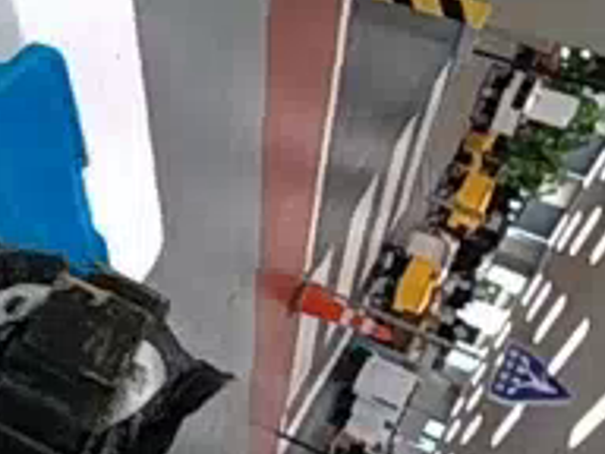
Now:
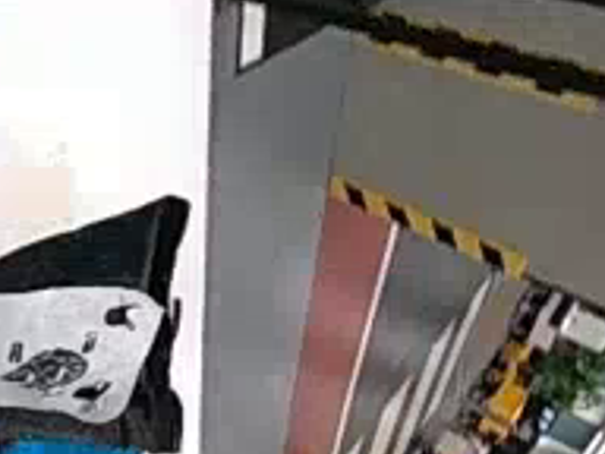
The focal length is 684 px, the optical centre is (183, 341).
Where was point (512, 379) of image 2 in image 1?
[477, 170]
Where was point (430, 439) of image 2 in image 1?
[400, 243]
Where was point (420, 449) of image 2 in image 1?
[391, 253]
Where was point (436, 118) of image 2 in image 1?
out of view
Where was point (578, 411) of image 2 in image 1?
[544, 196]
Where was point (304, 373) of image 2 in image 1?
[268, 189]
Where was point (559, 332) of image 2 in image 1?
[522, 115]
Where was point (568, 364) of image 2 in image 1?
[533, 148]
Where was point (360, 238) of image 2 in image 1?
[310, 22]
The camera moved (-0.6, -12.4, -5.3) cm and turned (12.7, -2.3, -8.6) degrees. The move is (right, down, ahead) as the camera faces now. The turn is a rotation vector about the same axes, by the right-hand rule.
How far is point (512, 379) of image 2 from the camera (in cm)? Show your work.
Same point in image 1: (477, 170)
Lens distortion: small
With the camera's turn undone = (477, 170) rotated by (-12.7, 2.3, 8.6) degrees = (514, 370)
Shift in y = 370 − 379 = -9 px, too small to triangulate
Depth ≈ 917.3 cm
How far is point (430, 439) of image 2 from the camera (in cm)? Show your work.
Same point in image 1: (400, 243)
Lens distortion: small
With the camera's turn undone = (400, 243) rotated by (-12.7, 2.3, 8.6) degrees = (431, 431)
Shift in y = 431 − 439 = -8 px, too small to triangulate
Depth ≈ 852.7 cm
